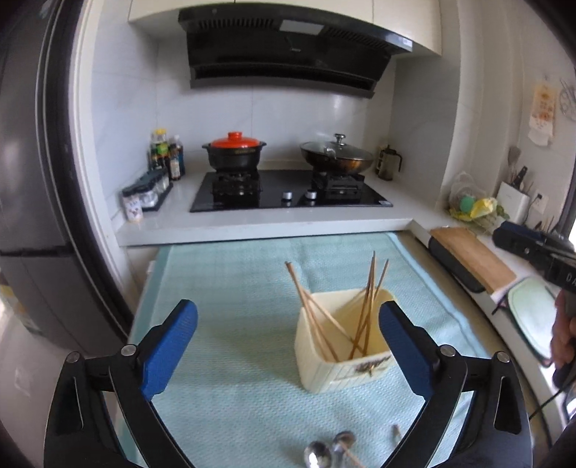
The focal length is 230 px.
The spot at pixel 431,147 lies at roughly 33.2 inches from the camera.
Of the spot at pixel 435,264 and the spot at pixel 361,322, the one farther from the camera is the spot at pixel 435,264.
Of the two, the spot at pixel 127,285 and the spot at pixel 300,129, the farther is the spot at pixel 300,129.
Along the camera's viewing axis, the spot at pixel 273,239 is 26.8 inches out.
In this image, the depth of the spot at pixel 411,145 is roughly 38.4 inches.
